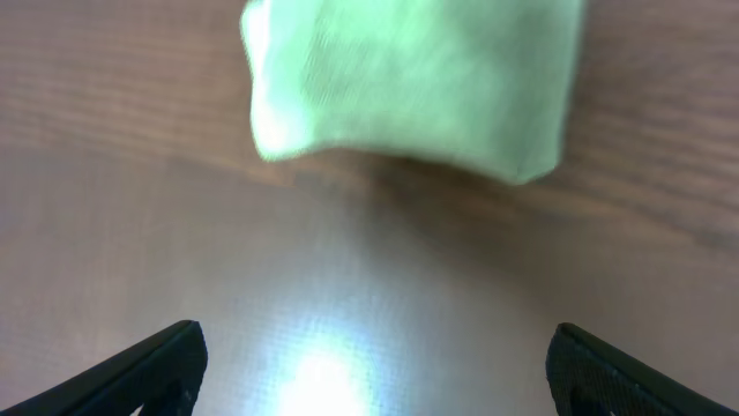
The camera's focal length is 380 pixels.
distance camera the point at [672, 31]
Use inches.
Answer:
8.1
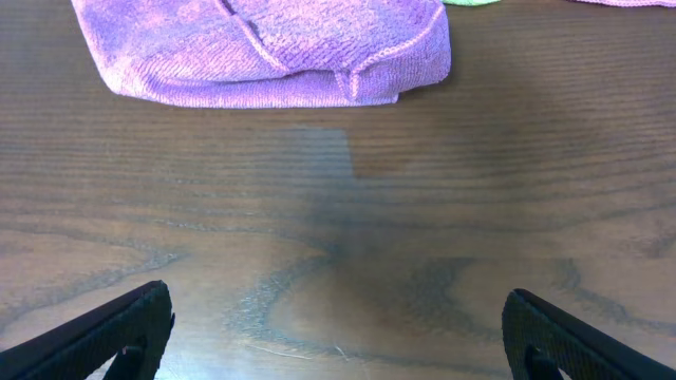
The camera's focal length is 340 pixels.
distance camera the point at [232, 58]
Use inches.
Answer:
7.4
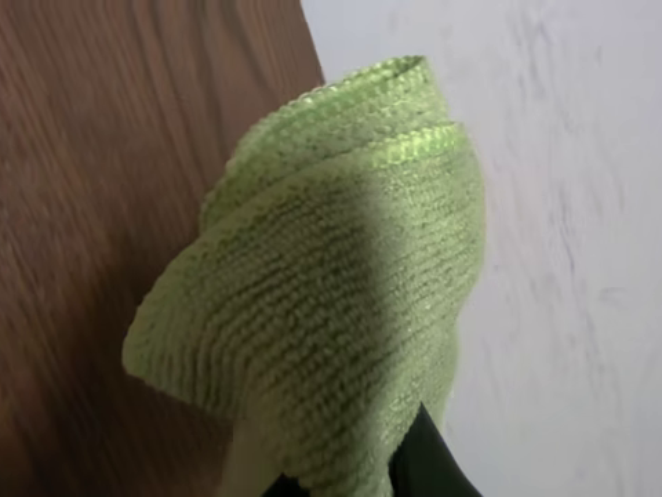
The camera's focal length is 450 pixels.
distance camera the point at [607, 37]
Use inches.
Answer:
11.6
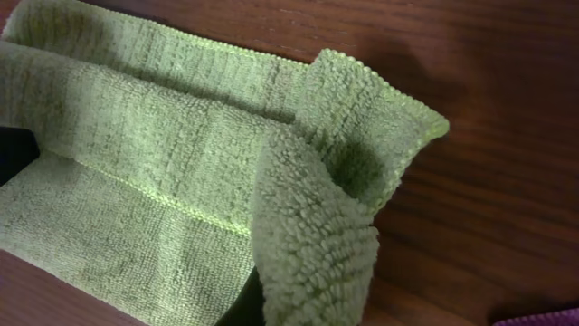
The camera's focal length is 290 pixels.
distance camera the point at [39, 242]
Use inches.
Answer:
5.6
